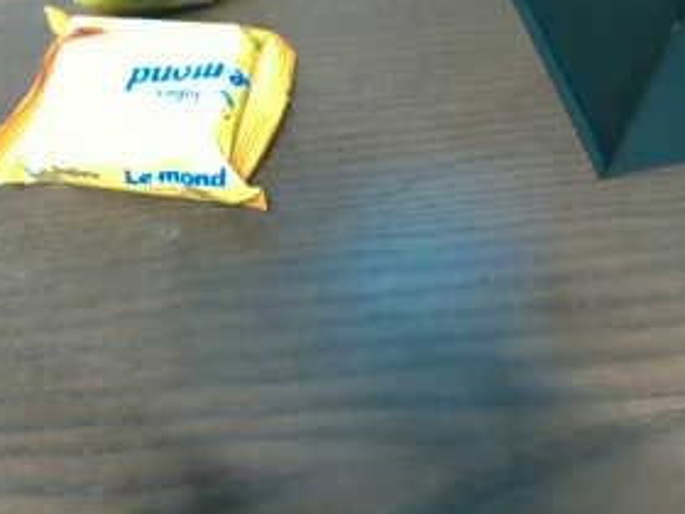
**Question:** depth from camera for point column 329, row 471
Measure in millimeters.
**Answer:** 188 millimeters

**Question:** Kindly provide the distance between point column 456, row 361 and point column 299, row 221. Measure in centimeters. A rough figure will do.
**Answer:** 6 centimeters

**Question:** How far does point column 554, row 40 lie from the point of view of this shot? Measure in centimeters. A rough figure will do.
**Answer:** 25 centimeters

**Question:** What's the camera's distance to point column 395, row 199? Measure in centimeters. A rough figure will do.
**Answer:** 23 centimeters

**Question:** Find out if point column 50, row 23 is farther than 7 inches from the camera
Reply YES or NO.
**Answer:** YES

